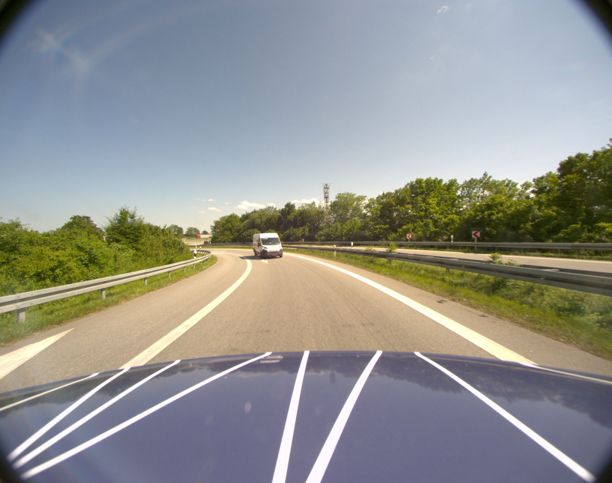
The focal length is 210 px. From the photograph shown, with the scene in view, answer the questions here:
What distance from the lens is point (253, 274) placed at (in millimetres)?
11397

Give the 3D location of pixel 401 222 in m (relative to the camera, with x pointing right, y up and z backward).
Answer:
(14.74, 3.30, -33.45)

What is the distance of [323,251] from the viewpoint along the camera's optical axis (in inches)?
861

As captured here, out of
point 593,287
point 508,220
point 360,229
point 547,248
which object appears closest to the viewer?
point 593,287

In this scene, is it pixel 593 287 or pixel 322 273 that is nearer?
pixel 593 287

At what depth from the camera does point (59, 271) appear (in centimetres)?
861

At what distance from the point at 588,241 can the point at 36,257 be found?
27.4 meters

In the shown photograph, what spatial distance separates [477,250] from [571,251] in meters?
5.33

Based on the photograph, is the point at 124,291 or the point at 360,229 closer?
the point at 124,291

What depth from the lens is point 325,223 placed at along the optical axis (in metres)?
50.9

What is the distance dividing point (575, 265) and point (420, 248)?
12346mm

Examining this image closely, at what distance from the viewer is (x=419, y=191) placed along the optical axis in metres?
32.0

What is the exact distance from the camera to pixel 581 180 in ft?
51.9

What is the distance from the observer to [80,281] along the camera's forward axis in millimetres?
9099

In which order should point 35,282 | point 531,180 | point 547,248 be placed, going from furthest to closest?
point 531,180
point 547,248
point 35,282

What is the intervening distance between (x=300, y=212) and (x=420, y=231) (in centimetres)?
3572

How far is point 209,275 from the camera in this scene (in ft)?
39.9

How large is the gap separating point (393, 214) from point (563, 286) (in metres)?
35.8

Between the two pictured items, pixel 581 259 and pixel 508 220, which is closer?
pixel 581 259

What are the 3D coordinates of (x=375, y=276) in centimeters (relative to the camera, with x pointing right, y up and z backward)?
(283, -137, -895)

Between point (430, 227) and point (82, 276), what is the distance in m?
27.0

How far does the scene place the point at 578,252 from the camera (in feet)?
39.7

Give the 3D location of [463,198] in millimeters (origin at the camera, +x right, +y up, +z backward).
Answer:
(20262, 5842, -27871)
